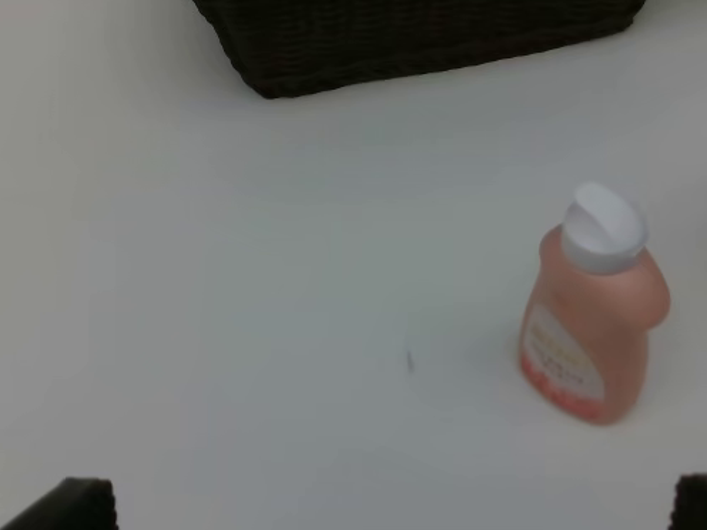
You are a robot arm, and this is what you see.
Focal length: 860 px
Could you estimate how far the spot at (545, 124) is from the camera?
Close to 18.8 in.

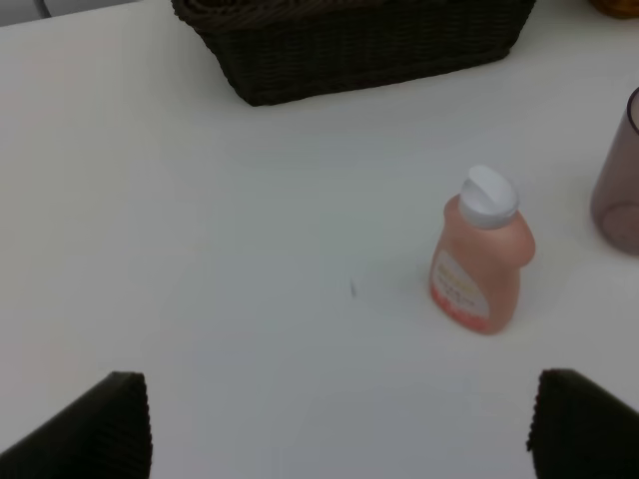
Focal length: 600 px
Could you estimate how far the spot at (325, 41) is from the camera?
Close to 17.6 in.

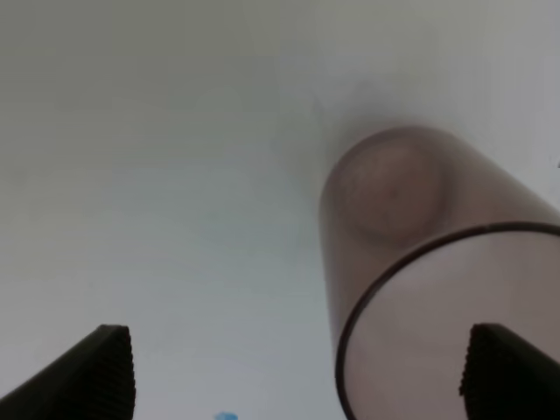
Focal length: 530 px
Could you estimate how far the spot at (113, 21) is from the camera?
Close to 6.9 in.

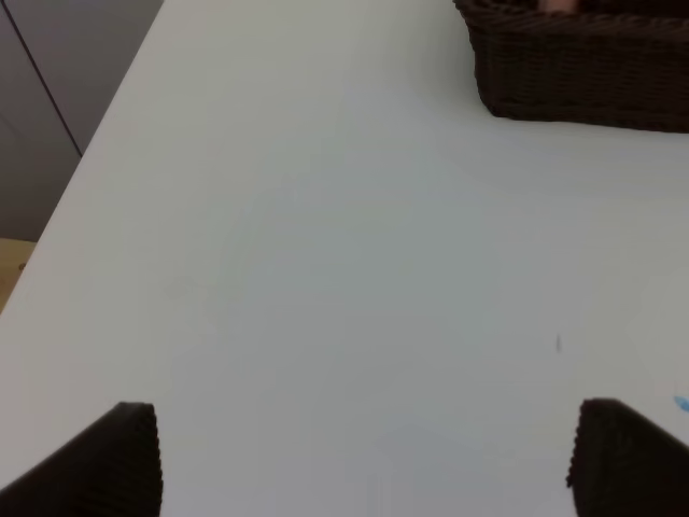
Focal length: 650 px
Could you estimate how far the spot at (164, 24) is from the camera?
Close to 21.9 in.

